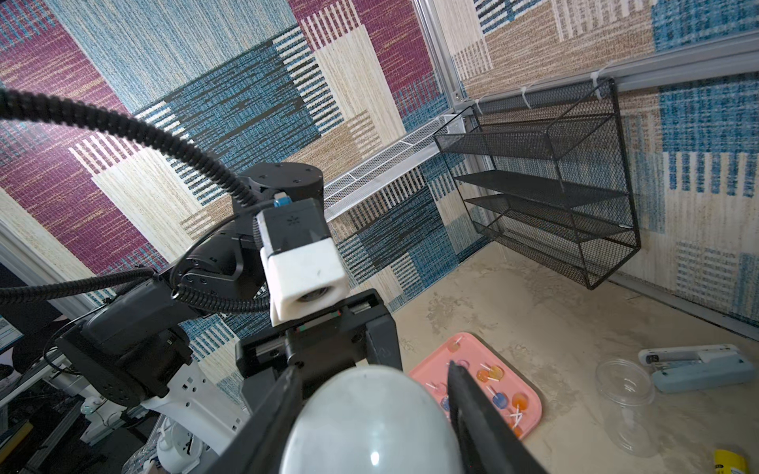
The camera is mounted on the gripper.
How far should the hand move laterally to line up with the lid at [623, 380] (centimetres)? Number only. Use signs: + is right.
Answer: 30.2
If we only count the gripper's forward direction, how far is the lid at [623, 380] from the fingertips (centimetres)? Number only.
Answer: 15.7
